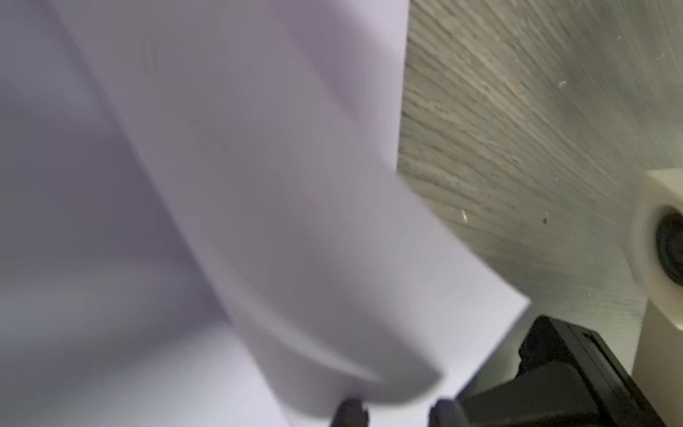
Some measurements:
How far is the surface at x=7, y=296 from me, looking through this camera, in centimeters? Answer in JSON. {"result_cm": 7.7}
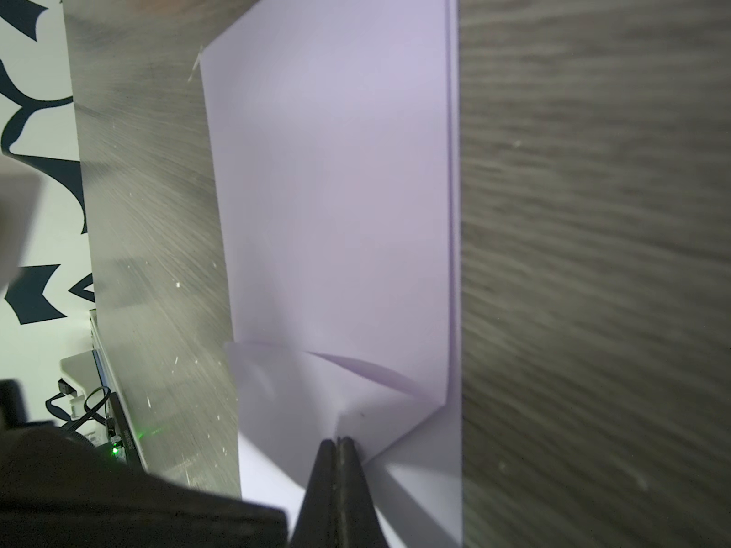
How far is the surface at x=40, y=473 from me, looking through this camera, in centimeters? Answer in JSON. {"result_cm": 6.8}
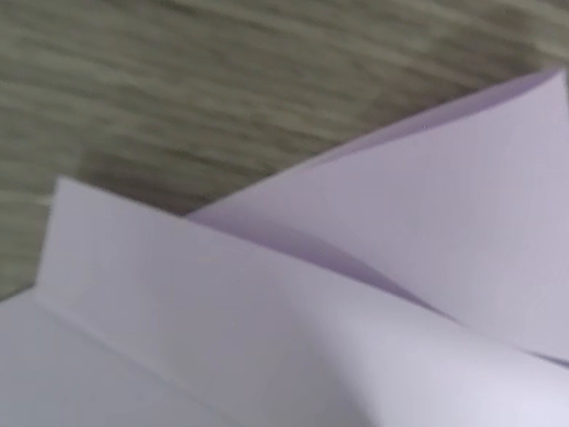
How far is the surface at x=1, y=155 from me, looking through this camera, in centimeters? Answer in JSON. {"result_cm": 6.8}
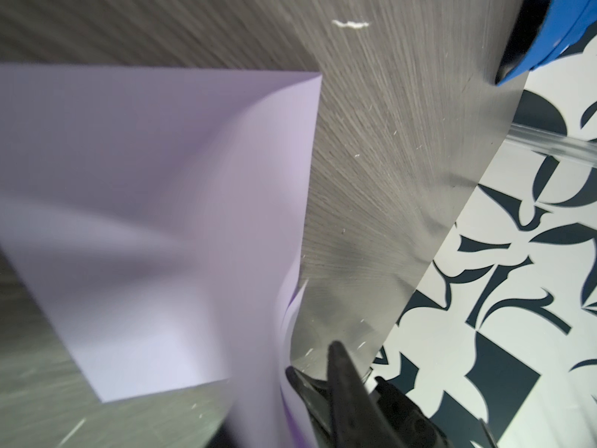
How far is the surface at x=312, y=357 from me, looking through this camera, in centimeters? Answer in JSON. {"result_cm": 26.0}
